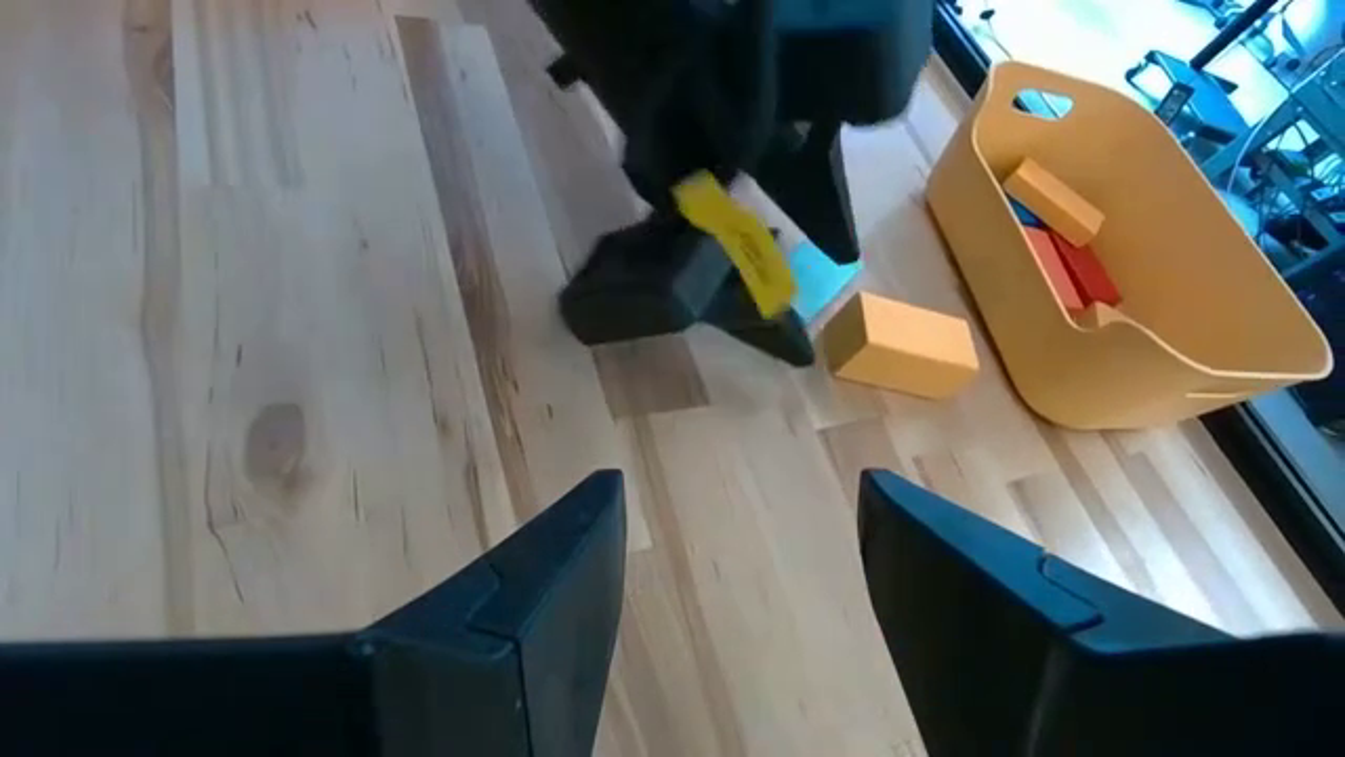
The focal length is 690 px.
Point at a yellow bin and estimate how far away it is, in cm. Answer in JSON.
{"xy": [1211, 339], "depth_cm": 37.3}
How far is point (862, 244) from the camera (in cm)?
37.2
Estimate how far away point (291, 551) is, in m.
0.195
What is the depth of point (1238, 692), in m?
0.041
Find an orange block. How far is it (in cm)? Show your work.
Location: (898, 348)
Edges: (825, 328), (978, 366)
Apparent size = √((978 - 825)² + (366 - 328)²) = 158 px
True size ≈ 7.0 cm
Distance = focal length · true size / apparent size = 690 · 7.0 / 158 = 30.6 cm
